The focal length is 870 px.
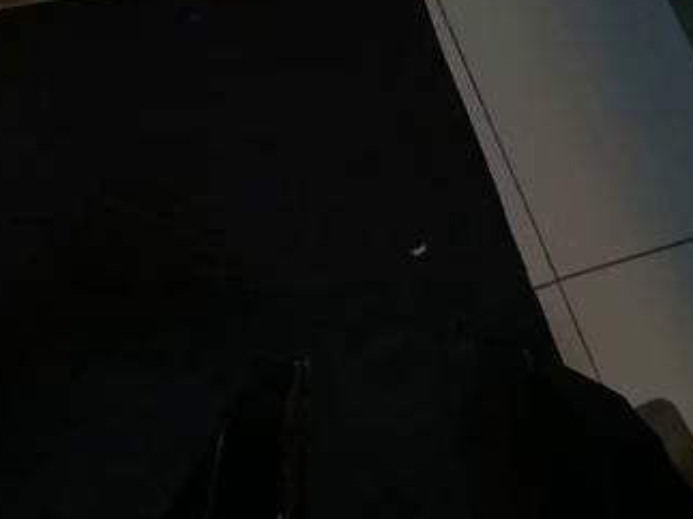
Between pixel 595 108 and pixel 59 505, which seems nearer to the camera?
pixel 59 505

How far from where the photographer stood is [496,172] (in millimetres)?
873

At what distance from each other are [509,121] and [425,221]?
150 mm

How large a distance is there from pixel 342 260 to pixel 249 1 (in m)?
0.289

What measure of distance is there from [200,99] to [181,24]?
0.280ft

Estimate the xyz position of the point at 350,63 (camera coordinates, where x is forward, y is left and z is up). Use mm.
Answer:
(883, -6, 199)

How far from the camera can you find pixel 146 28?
0.859m

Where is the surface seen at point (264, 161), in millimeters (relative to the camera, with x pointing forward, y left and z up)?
(833, 77, 94)

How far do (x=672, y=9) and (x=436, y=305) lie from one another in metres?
0.465

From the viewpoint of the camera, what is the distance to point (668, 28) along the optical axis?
38.33 inches

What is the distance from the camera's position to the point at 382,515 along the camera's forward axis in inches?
28.94

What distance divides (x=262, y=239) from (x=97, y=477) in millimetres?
253

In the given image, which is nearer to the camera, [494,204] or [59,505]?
[59,505]

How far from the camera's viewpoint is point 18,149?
0.799 m

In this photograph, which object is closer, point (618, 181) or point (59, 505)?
point (59, 505)

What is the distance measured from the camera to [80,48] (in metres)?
0.841

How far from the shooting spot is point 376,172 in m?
0.850

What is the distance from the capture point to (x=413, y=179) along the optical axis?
85.3 cm

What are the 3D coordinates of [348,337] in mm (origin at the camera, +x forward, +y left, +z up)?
(789, -3, -70)

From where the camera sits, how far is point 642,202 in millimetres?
892

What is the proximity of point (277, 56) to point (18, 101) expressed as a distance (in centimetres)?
25.1
